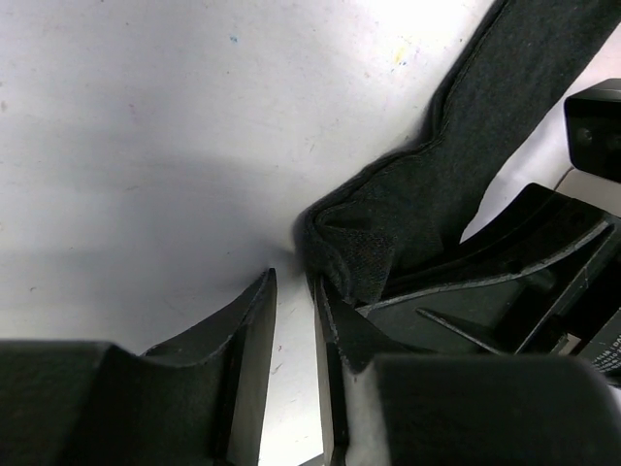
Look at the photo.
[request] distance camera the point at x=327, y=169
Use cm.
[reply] 14.1 cm
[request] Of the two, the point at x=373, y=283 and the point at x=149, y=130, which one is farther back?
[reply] The point at x=373, y=283
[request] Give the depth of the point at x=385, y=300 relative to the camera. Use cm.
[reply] 17.6 cm
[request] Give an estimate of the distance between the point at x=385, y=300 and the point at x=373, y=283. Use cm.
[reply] 1.6 cm
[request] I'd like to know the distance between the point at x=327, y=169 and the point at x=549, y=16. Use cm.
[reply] 12.9 cm
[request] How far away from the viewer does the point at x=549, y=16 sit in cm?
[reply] 17.0 cm
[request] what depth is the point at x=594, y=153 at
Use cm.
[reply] 18.7 cm
